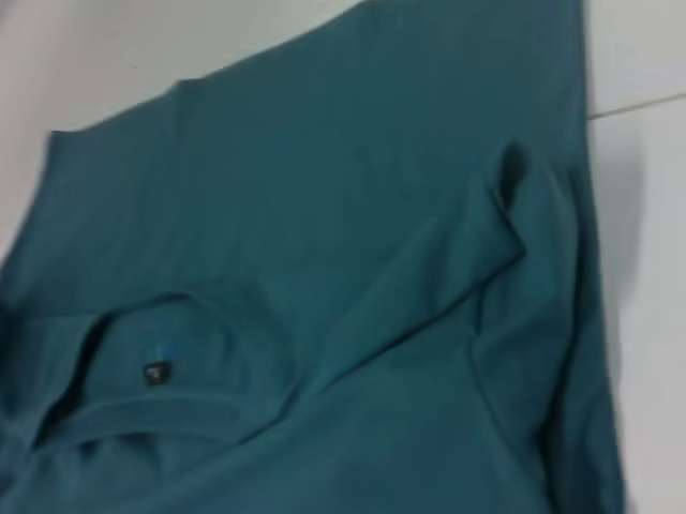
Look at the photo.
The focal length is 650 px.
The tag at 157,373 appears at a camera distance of 17 in.
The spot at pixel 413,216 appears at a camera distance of 15 in.
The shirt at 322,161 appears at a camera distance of 18 in.
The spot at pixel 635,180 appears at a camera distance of 13 in.
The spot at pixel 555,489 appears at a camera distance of 11 in.
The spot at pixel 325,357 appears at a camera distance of 15 in.
